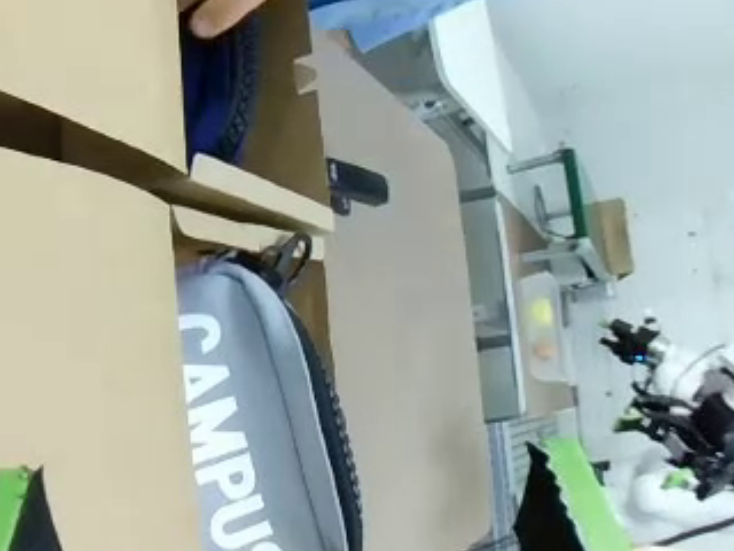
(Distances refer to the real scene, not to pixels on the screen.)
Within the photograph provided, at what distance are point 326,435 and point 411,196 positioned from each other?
2.191 ft

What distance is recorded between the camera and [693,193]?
3242 millimetres

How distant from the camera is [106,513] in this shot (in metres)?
0.272

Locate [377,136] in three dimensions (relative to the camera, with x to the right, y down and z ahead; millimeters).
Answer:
(14, -163, 970)

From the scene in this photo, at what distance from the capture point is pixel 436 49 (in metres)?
1.453

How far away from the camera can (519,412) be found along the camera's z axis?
7.098 feet

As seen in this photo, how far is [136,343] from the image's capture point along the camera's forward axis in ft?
1.069

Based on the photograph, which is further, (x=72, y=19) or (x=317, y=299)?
(x=317, y=299)

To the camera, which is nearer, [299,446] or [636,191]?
[299,446]

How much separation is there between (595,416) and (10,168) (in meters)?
3.126

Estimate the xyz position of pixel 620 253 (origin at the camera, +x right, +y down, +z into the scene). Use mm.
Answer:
(952, -78, 3026)

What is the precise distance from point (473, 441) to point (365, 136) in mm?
481

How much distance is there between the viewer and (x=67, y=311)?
273mm

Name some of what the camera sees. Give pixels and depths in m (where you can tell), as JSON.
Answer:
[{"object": "grey pouch", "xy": [260, 480], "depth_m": 0.402}, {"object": "navy pouch", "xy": [230, 79]}]

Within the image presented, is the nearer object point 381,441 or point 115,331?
point 115,331

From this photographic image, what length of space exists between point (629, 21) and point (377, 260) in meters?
2.503

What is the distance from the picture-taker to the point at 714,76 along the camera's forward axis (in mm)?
3240

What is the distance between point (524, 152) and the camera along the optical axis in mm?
2371
